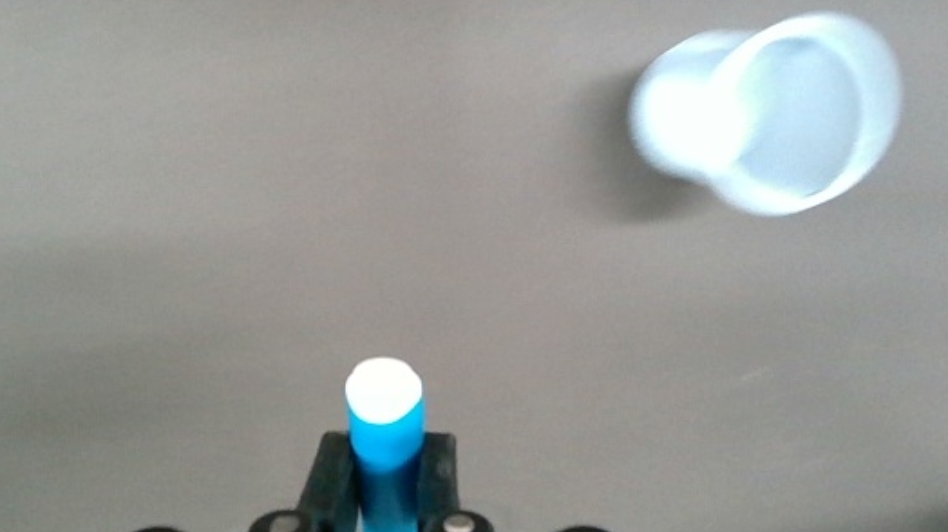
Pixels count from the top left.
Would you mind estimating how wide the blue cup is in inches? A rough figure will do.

4 in, roughly.

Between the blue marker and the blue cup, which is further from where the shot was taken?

the blue cup

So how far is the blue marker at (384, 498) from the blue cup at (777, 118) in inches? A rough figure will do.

Just about 14 in.

